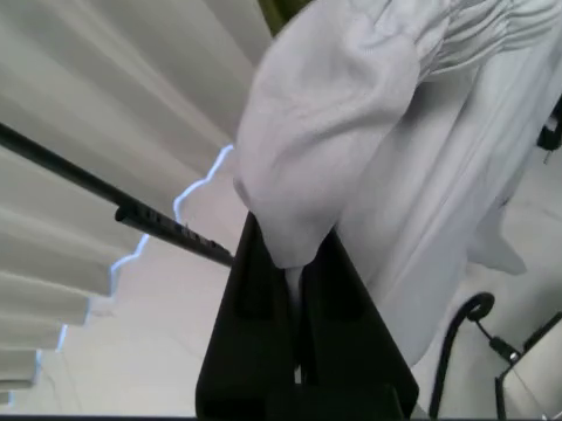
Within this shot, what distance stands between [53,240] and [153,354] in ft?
1.76

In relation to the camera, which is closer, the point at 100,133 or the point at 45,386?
the point at 100,133

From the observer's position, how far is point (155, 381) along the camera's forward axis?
4.145ft

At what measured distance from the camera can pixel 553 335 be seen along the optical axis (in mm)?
672

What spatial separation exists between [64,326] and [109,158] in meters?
0.79

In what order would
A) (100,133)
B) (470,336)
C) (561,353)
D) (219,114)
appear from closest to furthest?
(561,353)
(470,336)
(100,133)
(219,114)

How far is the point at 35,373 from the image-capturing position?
1.50m

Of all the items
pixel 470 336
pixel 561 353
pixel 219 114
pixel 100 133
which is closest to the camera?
pixel 561 353

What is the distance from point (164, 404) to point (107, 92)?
1.01 meters

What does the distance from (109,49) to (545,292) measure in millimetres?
1250

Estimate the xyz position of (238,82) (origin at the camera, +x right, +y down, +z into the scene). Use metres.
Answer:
(-0.150, -0.446, 1.312)

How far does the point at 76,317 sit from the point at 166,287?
432mm

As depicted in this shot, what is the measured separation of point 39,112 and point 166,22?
43.1 cm

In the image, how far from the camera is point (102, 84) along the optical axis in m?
1.04

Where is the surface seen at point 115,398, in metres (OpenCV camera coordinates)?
(-0.595, 0.677, 1.302)

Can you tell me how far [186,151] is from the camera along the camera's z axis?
4.515 feet

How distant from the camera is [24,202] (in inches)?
42.95

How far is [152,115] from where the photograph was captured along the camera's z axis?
1.20 meters

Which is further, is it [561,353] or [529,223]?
[529,223]

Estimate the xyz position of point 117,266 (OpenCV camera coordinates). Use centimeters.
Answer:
(-68.2, 23.3, 152.8)

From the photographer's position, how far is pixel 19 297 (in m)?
1.25

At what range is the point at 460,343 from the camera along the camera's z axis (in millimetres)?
957

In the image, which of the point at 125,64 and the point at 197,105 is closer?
the point at 125,64
